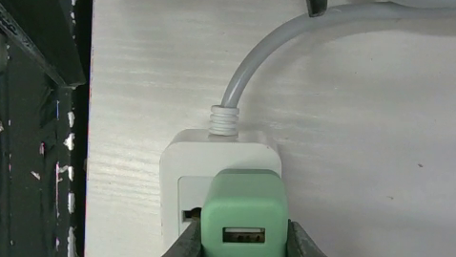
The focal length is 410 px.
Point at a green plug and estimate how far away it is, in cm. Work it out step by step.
Position in the image: (243, 216)
Edges: (202, 246), (284, 246)
Size in pixels = 284 - 202 = 82 px
Physical size ≈ 2.4 cm
Depth = focal length × physical size / size in pixels = 410 × 2.4 / 82 = 12.0 cm
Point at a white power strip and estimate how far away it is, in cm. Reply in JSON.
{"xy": [201, 154], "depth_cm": 16.0}
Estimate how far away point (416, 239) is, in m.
0.204
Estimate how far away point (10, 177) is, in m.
0.231
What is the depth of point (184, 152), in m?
0.160
